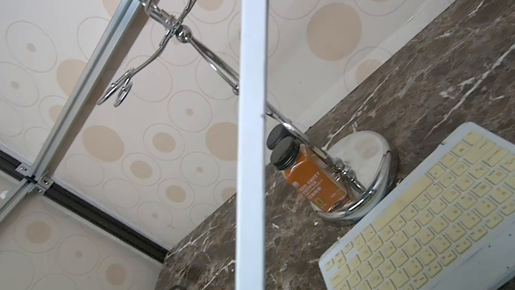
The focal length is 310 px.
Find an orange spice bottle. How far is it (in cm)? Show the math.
Location: (298, 163)
Edges: (295, 186), (321, 160)
Size in pixels = √((321 − 295)² + (186 − 160)²) = 37 px
Actual size ≈ 4.6 cm
Depth = focal length × actual size / size in pixels = 310 × 4.6 / 37 = 38.5 cm
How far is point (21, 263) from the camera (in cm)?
73.4
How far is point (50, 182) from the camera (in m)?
0.855
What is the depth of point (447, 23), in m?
0.505
